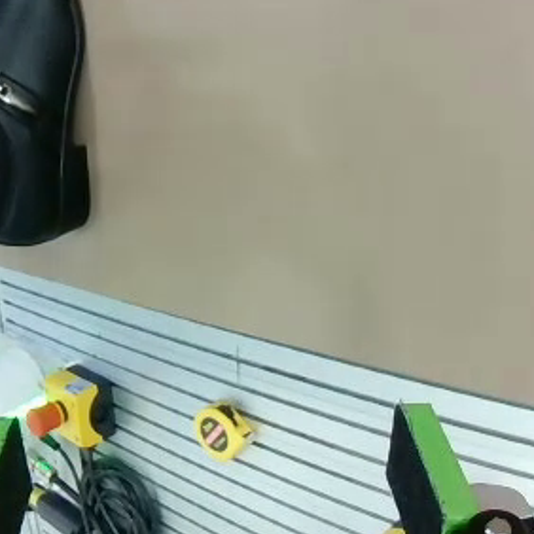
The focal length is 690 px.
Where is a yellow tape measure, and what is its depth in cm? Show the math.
Pixel: (224, 428)
Endpoints: (201, 409), (243, 451)
Span in pixels = √((243 - 201)² + (451 - 409)²) = 59 px
True span ≈ 6.1 cm
Distance from the camera = focal length × true span / span in pixels = 690 × 6.1 / 59 = 71.3 cm
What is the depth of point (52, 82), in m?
0.50
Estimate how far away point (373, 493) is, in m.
0.59
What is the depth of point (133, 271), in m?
0.54
